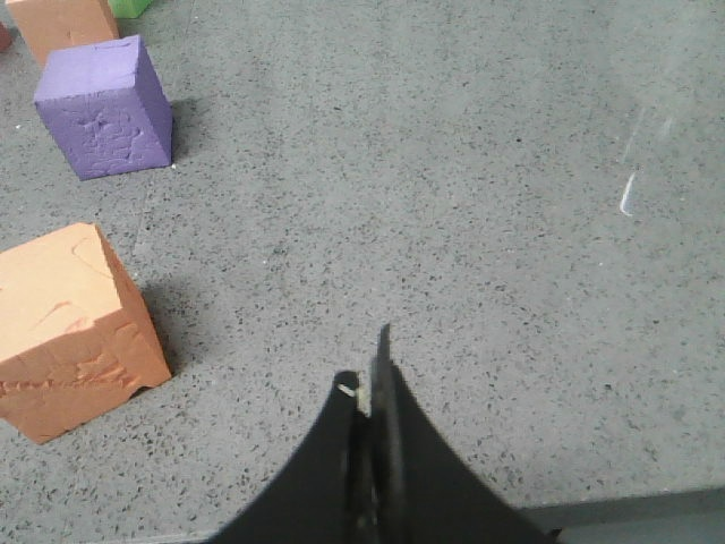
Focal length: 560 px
1. Is the distance from the camera to point (527, 360) greater than the distance to point (346, 113)? (Y/N)
N
2. Depth to point (421, 311), please. In cm, please. Tell me briefly.
In this image, the depth of point (421, 311) is roughly 27.9 centimetres.
3. Straight-line distance, point (69, 59) to point (407, 317)? In cm, please. Tell me briefly.
The actual distance between point (69, 59) and point (407, 317) is close to 26.1 centimetres.
4. Tell me the distance from the viewpoint to point (73, 200). In cm, please. Tell me briefly.
From the lens, point (73, 200) is about 35.3 centimetres away.
5. What's the z-distance of point (693, 462) from the camera? In cm, please. Tell me briefly.
Point (693, 462) is at a depth of 22.3 centimetres.
